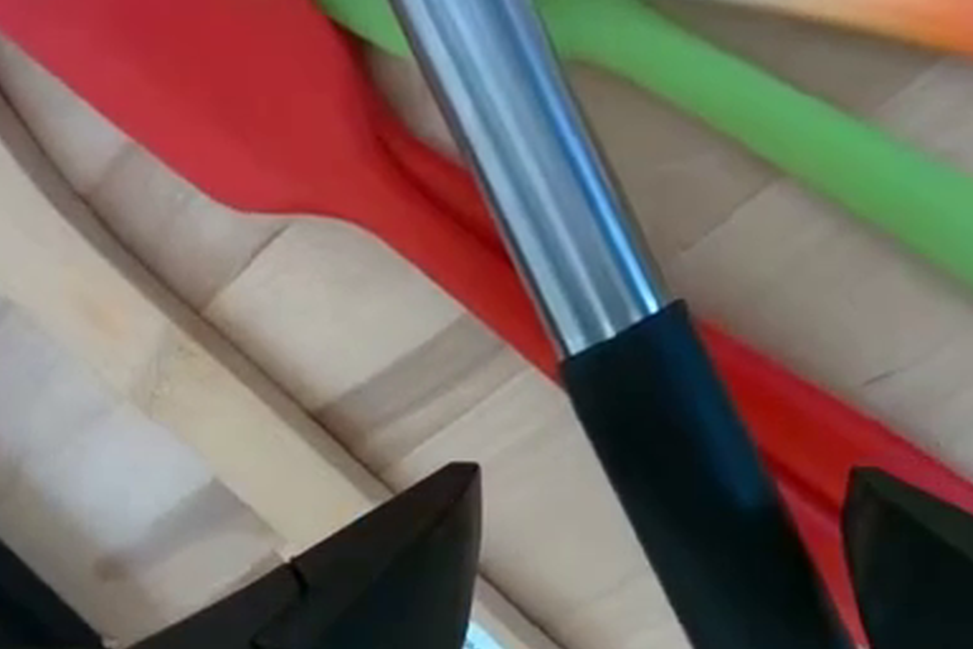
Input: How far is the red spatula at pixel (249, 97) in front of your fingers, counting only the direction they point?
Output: 3.9 cm
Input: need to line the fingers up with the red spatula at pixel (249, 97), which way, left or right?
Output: left
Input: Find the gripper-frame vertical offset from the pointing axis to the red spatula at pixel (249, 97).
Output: up by 5.0 cm
